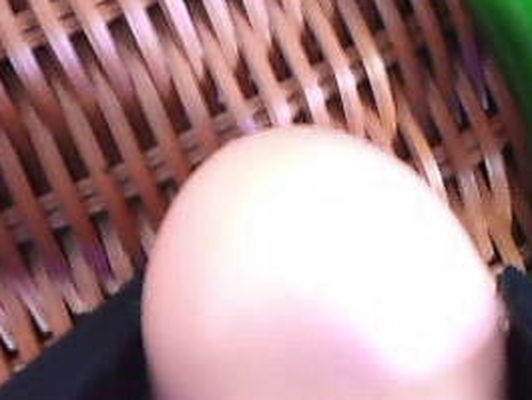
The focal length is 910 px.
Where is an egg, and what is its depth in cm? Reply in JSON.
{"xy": [324, 324], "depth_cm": 9.1}
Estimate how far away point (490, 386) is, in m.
0.101
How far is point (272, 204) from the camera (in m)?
0.096
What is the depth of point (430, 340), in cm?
9.3
